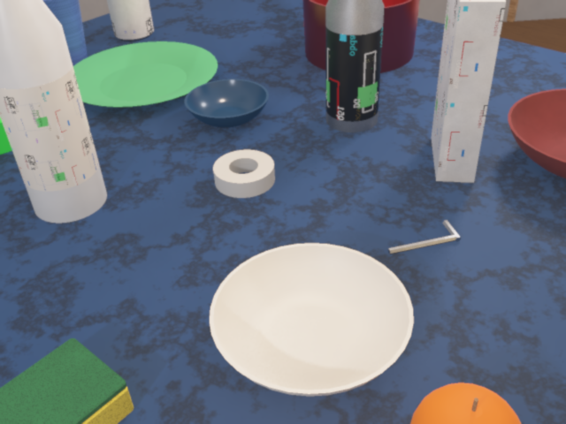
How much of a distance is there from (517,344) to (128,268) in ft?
1.123

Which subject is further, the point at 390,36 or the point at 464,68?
the point at 390,36

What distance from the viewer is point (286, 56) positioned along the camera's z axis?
36.94 inches

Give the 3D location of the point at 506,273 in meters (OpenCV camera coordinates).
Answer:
(0.198, 0.054, 0.541)

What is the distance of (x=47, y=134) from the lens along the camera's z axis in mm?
568

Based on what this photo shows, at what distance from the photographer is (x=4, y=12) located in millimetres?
509

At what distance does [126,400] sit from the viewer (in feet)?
1.420

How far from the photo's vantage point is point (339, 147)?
2.370 feet

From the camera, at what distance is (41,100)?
548mm

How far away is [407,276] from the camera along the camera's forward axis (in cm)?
54.3

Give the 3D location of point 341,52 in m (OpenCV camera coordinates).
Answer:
(0.066, -0.180, 0.690)

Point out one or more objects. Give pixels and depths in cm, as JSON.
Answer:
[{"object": "box", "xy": [464, 86], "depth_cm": 58.7}, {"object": "hex key", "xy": [428, 242], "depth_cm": 57.1}]

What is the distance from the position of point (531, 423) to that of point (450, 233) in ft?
0.673

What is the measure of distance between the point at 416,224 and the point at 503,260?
89mm

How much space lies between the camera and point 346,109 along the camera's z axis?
0.730m

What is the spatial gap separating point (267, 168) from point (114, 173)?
0.180 m

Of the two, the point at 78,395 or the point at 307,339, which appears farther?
the point at 307,339

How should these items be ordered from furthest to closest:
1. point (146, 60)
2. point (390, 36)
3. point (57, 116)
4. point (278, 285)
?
1. point (146, 60)
2. point (390, 36)
3. point (57, 116)
4. point (278, 285)
